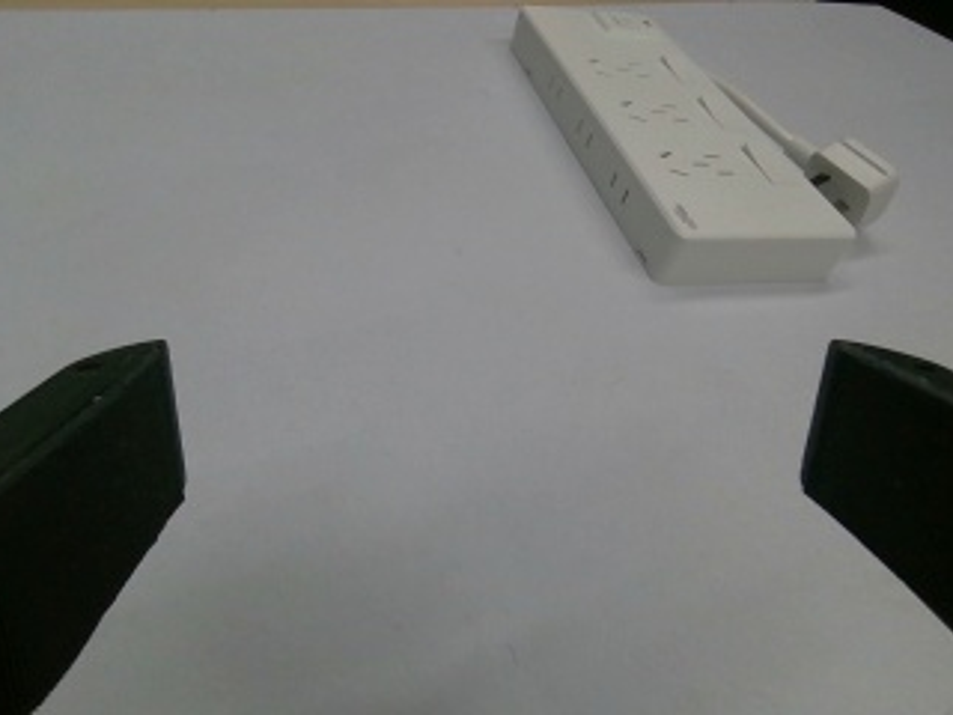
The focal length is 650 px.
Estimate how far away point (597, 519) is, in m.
0.181
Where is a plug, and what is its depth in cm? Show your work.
Pixel: (850, 174)
Edge pixels: (826, 150), (883, 207)
Apparent size = √((883 − 826)² + (207 − 150)²) = 81 px
Physical size ≈ 3.5 cm
Depth = focal length × physical size / apparent size = 650 × 3.5 / 81 = 28.1 cm
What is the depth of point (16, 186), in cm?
23.4
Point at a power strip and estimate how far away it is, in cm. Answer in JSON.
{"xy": [725, 215], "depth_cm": 25.3}
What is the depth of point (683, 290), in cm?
25.6
